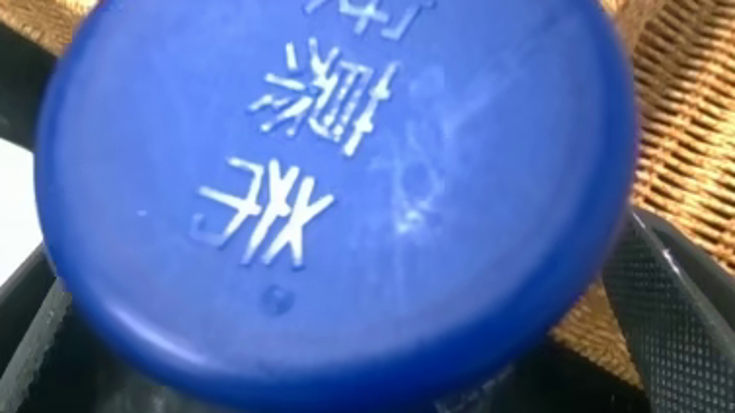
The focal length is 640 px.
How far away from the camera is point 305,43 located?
6.9cm

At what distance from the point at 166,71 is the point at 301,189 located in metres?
0.022

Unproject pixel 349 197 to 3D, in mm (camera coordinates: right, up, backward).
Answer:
(-2, 1, -62)

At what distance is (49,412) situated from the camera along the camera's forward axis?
0.273ft

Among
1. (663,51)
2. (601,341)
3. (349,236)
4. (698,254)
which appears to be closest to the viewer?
(349,236)

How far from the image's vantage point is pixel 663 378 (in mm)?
105

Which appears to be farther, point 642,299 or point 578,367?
point 578,367

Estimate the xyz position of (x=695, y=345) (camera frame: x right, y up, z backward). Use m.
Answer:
(0.048, -0.021, -0.096)

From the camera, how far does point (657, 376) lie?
0.348 feet

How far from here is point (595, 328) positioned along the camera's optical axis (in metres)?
0.189

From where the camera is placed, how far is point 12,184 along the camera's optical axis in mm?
204

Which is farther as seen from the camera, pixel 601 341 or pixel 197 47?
pixel 601 341

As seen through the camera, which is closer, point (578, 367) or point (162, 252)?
point (162, 252)

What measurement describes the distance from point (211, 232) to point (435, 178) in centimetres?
2.2

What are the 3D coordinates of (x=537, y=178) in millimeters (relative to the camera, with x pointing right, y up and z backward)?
(15, 3, -60)

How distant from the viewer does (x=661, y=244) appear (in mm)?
111

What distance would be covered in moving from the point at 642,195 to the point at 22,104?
25.5 centimetres

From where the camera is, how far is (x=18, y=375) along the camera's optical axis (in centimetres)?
8.0

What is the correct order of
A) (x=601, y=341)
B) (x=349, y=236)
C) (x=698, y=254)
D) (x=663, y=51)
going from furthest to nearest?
(x=663, y=51)
(x=601, y=341)
(x=698, y=254)
(x=349, y=236)

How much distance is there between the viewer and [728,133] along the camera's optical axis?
23.3cm

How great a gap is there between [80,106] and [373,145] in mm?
33

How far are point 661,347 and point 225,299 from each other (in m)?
0.078

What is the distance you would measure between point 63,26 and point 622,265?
0.214 m
